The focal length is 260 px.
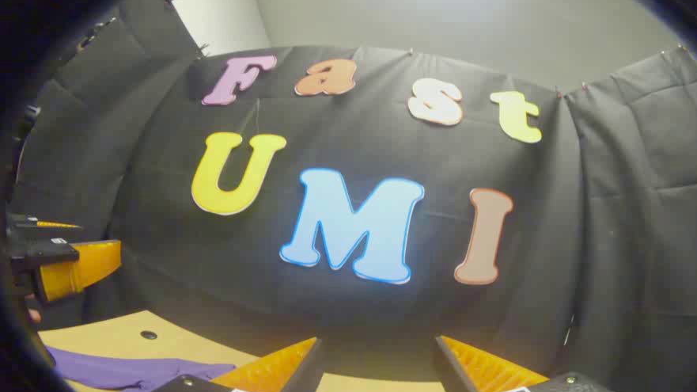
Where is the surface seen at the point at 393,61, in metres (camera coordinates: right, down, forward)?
(0.153, -0.600, 0.854)

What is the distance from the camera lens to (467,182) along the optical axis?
0.67m

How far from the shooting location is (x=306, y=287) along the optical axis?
2.026 ft

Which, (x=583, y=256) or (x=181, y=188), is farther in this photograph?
(x=181, y=188)

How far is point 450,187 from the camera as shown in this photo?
26.34 inches

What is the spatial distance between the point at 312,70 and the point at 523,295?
1.12 meters

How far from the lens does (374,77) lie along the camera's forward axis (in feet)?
2.70

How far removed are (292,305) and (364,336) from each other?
215 mm

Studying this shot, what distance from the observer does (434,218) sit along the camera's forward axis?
0.65m

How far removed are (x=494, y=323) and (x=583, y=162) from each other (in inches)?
28.03

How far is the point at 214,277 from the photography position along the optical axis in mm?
641

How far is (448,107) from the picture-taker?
2.491 feet

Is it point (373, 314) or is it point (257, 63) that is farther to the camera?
point (257, 63)

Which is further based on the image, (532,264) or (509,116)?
(509,116)

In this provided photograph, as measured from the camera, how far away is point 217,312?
0.61 metres

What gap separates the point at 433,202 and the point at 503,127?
1.364 feet

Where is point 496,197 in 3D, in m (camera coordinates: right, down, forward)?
(0.425, -0.005, 0.649)
